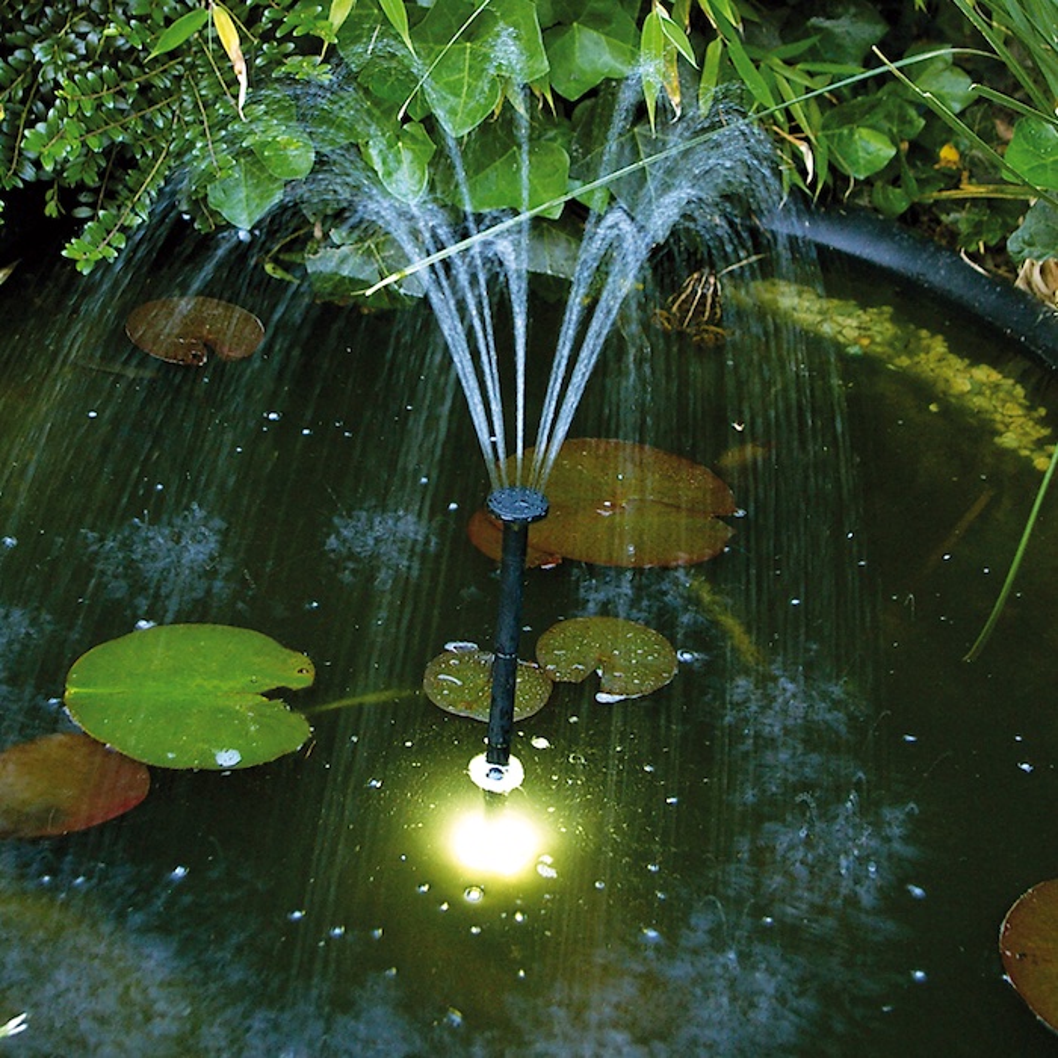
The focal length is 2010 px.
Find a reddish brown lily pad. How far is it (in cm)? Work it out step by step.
Pixel: (624, 508)
Endpoints: (476, 517), (733, 505)
Span in pixels = √((733 - 476)² + (517 - 505)²) = 257 px
Real span ≈ 18.0 cm
Distance = focal length × real span / span in pixels = 2010 × 18.0 / 257 = 140.8 cm
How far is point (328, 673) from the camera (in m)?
1.256
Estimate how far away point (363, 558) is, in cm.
135.1
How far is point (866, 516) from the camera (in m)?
1.439
